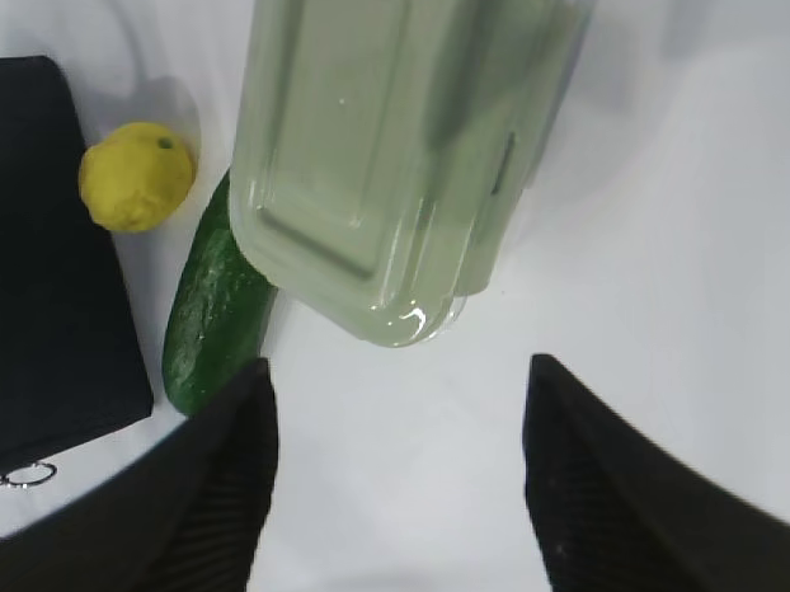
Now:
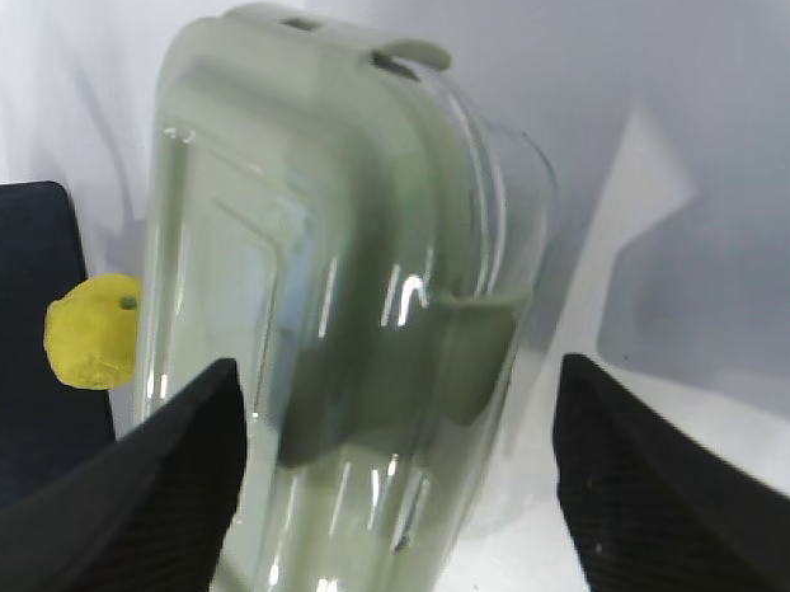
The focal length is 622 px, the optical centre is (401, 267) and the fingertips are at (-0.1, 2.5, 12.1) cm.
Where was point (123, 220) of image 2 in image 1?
[135, 82]
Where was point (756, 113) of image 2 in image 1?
out of view
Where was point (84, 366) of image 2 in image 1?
[127, 201]
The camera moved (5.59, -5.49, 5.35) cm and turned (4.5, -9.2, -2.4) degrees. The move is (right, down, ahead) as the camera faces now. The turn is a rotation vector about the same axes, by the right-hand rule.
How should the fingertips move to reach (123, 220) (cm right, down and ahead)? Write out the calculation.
Match in image 1: (135, 82)
Lens distortion: small
Without the rotation = (135, 82) rotated by (-4.5, 9.2, 2.4) degrees = (257, 134)
Shift in x = 257 - 123 = 134 px
Pixels from centre = 257 - 401 = -144 px
Depth = (focal length * move right - pixels from centre * move ahead) / shift = (622 * 5.59 - (-144) * 5.35) / 134 = (3476.98 - (-770.4)) / 134 = 4247.38 / 134 = 31.7 cm
Right of the camera = (x - centre x) * depth / focal length = (123 - 401) * 31.7 / 622 = -14.2 cm
Down from the camera = (y - centre y) * depth / focal length = (220 - 267) * 31.7 / 622 = -2.4 cm
From the fingertips = (right, down, depth) - fingertips = (-14.2, -2.4, 31.7) - (-0.1, 2.5, 12.1) = (-14.1, -4.9, 19.6) cm
Would the fingertips close on that exact spot? no
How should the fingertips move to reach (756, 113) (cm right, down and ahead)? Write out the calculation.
Match in image 1: out of view, so can't triangulate
Depth by eye ≈ 11.0 cm
Right of the camera = (x - centre x) * depth / focal length = (756 - 401) * 11.0 / 622 = 6.3 cm
Down from the camera = (y - centre y) * depth / focal length = (113 - 267) * 11.0 / 622 = -2.7 cm
From the fingertips = (right, down, depth) - fingertips = (6.3, -2.7, 11.0) - (-0.1, 2.5, 12.1) = (6.4, -5.2, -1.1) cm
Would the fingertips close on that exact spot? no
